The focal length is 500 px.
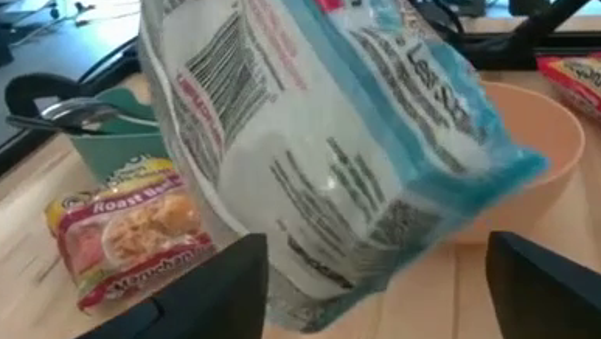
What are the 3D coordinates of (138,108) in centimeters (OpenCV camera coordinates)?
(-15.8, -6.1, 50.9)

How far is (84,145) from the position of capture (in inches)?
17.72

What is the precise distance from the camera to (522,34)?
1.792ft

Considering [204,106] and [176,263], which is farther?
[176,263]

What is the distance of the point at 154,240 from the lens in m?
0.350

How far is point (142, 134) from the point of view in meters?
0.425

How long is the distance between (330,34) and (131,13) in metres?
4.501

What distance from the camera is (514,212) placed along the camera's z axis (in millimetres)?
289

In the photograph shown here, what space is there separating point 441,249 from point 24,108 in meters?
0.547

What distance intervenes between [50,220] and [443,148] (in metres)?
0.361

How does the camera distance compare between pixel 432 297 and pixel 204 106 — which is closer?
pixel 204 106

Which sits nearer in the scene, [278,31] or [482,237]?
[278,31]

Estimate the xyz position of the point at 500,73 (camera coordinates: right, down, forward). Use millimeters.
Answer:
(232, -111, 564)

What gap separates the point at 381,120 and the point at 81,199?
334 millimetres

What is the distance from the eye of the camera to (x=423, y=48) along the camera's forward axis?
0.099m

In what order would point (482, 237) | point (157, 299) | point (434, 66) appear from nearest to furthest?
point (157, 299) < point (434, 66) < point (482, 237)

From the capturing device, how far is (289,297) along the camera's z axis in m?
0.127

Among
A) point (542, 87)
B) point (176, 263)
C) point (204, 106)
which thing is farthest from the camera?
point (542, 87)

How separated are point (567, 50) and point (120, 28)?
393.6cm

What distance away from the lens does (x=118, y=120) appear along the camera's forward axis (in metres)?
0.471

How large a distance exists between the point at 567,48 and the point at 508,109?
0.256m

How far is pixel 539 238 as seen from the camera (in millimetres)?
343

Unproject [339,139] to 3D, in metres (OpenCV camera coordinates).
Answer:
(0.008, -0.006, 0.102)
